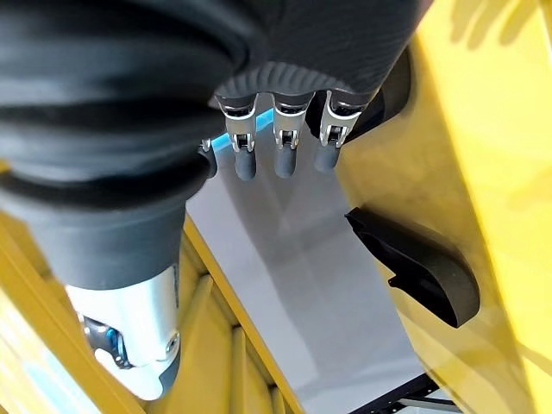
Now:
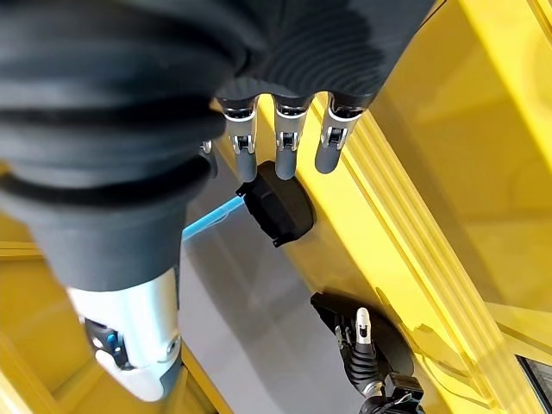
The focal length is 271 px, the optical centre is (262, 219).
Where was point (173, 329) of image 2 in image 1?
on the gripper
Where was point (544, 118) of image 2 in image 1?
out of view
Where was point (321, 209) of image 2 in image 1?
[423, 82]
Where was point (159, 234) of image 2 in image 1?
on the gripper
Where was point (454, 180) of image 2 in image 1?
out of view
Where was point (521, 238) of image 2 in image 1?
out of view
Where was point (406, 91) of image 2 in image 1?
out of view
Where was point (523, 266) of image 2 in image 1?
out of view
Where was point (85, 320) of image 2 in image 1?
on the gripper
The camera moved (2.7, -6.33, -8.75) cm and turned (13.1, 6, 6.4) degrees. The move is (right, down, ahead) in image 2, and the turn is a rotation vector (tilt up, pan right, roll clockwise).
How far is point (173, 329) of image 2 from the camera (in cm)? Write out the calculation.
Match in image 1: it moves with the camera, so can't triangulate
Depth ~ 8.0 cm
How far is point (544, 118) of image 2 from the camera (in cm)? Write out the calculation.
Match in image 1: out of view, so can't triangulate
Depth ~ 35.1 cm
